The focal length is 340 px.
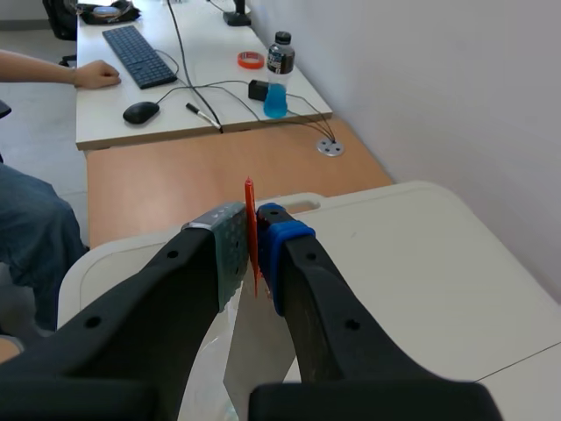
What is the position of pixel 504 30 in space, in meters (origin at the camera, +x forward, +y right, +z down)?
(0.532, 0.344, -0.280)

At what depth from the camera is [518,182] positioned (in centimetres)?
57.1

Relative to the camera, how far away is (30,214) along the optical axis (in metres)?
0.907

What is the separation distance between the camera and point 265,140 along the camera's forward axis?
911 millimetres

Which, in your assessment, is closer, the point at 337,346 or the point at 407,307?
the point at 337,346

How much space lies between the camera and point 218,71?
109.8 centimetres

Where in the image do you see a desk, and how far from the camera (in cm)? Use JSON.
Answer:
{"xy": [124, 97], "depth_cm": 94.6}

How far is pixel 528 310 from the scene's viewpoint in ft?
1.340

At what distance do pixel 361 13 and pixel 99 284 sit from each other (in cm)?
81.6

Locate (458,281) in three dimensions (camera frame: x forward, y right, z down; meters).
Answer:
(0.427, 0.217, 0.091)

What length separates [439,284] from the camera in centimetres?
42.1

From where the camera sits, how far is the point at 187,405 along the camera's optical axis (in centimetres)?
30.3

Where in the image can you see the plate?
(255, 355)

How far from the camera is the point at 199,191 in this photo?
0.764 m

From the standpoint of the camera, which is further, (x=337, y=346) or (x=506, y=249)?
(x=506, y=249)

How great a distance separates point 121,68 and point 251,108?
0.438 m

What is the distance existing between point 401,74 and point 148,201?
2.023ft

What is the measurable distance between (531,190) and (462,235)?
18.5cm

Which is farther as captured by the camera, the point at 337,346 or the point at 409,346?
the point at 409,346
